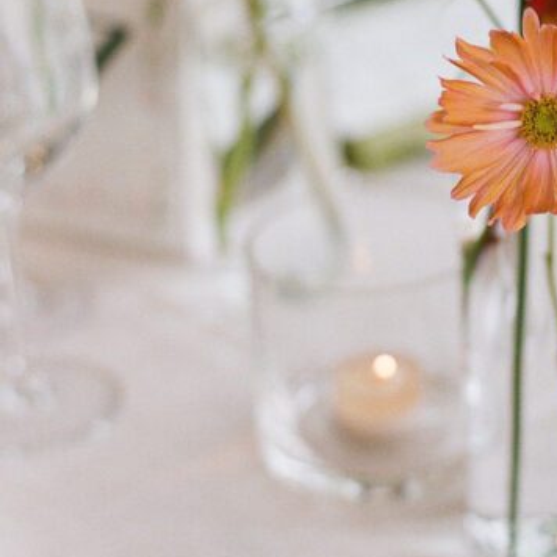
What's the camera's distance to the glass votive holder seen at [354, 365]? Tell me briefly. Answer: Close to 114.7 cm.
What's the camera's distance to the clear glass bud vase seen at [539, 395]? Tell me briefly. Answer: Close to 105.5 cm.
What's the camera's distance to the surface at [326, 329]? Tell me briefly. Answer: Close to 113.5 cm.
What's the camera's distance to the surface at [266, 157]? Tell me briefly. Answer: Close to 131.5 cm.
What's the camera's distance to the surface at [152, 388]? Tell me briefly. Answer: Close to 118.7 cm.
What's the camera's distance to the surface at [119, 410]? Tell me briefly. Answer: Close to 117.0 cm.
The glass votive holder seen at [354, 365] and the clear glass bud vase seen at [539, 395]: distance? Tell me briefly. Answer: Best guess: 11.6 cm.
